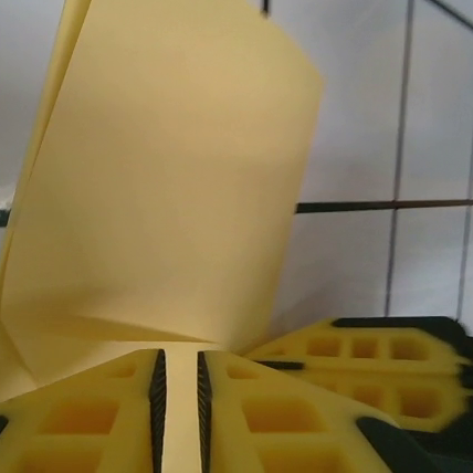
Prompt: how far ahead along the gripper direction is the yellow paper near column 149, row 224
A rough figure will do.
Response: 3 centimetres

